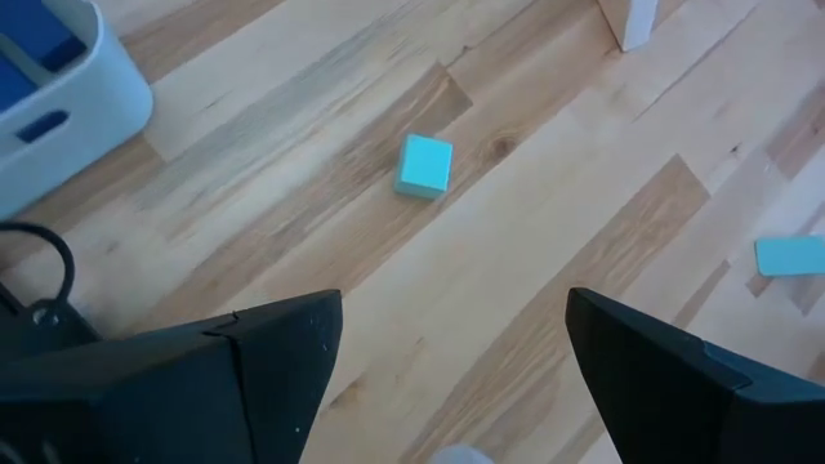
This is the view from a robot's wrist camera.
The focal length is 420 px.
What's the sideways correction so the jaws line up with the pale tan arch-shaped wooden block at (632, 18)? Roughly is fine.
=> Probably 0.16 metres to the right.
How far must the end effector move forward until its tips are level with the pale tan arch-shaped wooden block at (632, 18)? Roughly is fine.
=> About 0.26 metres.
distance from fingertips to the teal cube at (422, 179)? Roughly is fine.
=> My estimate: 0.15 metres.
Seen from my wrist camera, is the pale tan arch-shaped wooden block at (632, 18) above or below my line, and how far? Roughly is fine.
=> Should be 0.10 metres up.
